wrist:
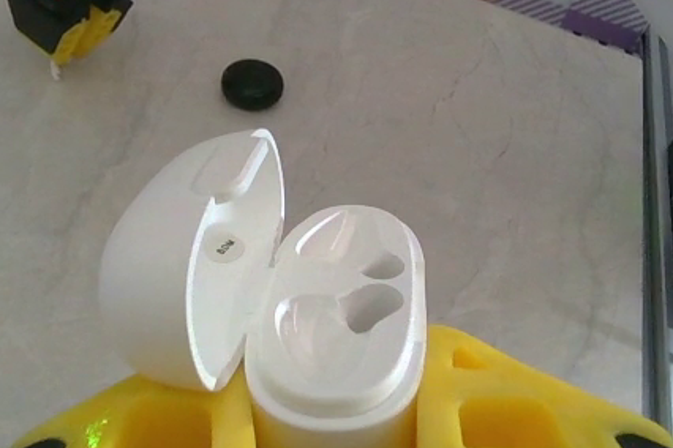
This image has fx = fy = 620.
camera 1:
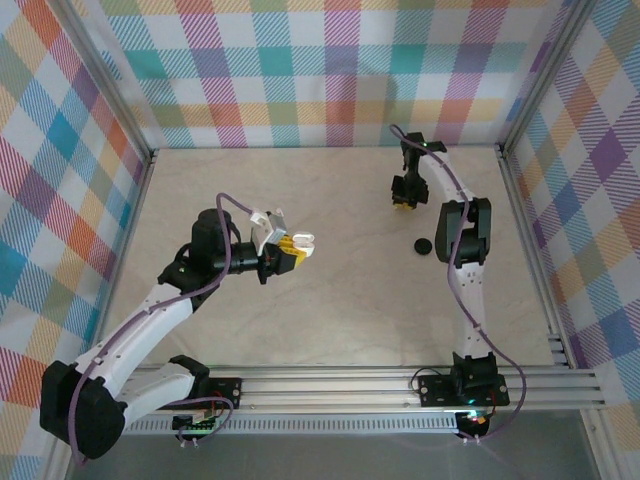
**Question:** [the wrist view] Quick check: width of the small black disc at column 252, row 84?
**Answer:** Close to 48 mm.

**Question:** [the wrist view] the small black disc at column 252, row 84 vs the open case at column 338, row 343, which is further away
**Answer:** That would be the small black disc.

